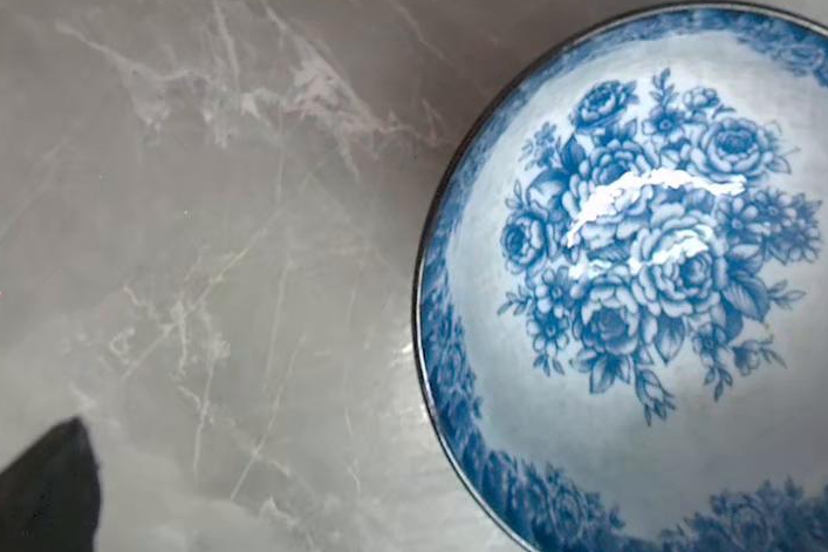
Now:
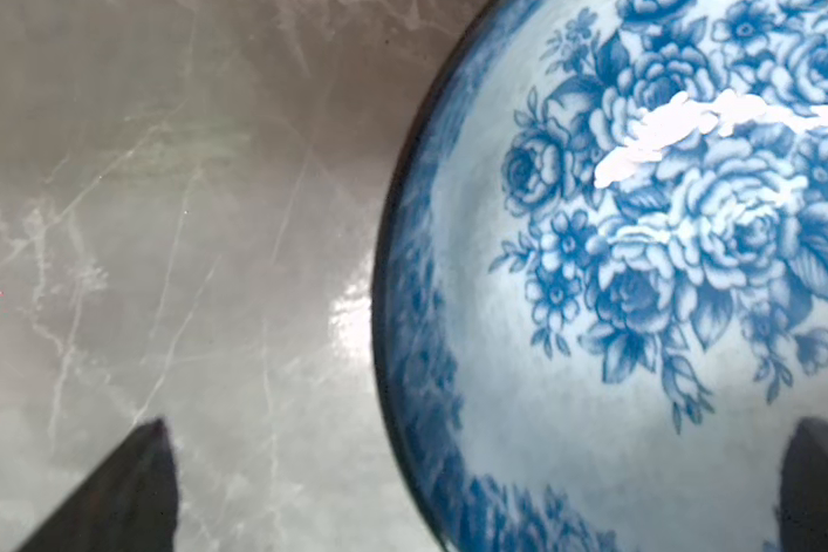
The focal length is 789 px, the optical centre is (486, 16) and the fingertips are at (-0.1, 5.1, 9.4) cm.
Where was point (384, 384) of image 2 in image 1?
[427, 397]
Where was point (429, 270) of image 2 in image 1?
[450, 309]
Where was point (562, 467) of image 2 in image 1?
[561, 451]
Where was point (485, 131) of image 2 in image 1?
[484, 214]
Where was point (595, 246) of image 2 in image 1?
[577, 292]
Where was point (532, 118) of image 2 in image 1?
[519, 202]
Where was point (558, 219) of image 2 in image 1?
[546, 274]
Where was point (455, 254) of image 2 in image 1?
[470, 302]
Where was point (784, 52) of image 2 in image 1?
[696, 137]
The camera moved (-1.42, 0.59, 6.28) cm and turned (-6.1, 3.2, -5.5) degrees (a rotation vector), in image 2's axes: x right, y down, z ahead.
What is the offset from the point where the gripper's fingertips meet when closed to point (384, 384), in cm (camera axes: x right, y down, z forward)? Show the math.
Match in image 1: (427, 397)
Lens distortion: small, but non-square pixels can throw off triangulation
Depth ≈ 9.6 cm
Right of the camera ≈ -1.2 cm
Down from the camera ≈ 4.2 cm
From the fingertips = (right, down, depth) − fingertips = (-1.2, 4.2, 9.6) − (-0.1, 5.1, 9.4) = (-1.1, -0.9, 0.2) cm
Would the fingertips close on that exact spot? maybe
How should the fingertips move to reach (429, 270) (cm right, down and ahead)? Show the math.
Match in image 1: (450, 309)
Lens distortion: small, but non-square pixels can throw off triangulation
Depth ≈ 11.2 cm
Right of the camera ≈ -0.8 cm
Down from the camera ≈ 3.4 cm
From the fingertips = (right, down, depth) − fingertips = (-0.8, 3.4, 11.2) − (-0.1, 5.1, 9.4) = (-0.7, -1.7, 1.8) cm
Would the fingertips close on that exact spot? no
